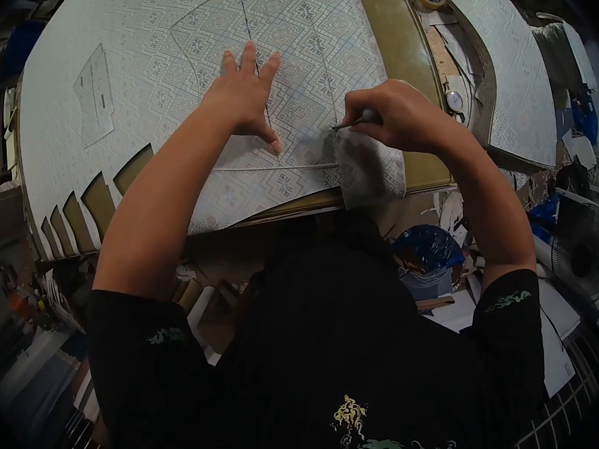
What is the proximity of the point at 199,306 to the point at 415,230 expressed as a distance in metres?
1.44

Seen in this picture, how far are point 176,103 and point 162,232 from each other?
293mm

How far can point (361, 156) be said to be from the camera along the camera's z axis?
0.34 metres

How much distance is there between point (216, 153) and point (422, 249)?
125.3cm

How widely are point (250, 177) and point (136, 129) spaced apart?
0.28 meters

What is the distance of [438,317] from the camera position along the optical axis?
4.089ft

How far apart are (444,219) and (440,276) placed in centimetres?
36.2

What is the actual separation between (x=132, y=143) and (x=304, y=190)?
373 mm

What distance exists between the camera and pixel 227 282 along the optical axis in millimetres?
1549

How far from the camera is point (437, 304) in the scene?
1256 mm

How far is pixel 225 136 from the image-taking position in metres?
0.23

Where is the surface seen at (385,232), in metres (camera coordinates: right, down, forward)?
(0.498, 0.049, 1.276)

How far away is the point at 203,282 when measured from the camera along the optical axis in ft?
5.29

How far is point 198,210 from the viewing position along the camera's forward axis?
0.40m

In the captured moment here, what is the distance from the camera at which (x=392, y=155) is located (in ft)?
1.08

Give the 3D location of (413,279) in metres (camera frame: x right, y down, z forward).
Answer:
(0.637, 0.309, 1.152)

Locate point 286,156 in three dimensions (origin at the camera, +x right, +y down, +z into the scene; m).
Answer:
(-0.020, -0.106, 0.351)

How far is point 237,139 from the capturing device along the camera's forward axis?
1.137ft
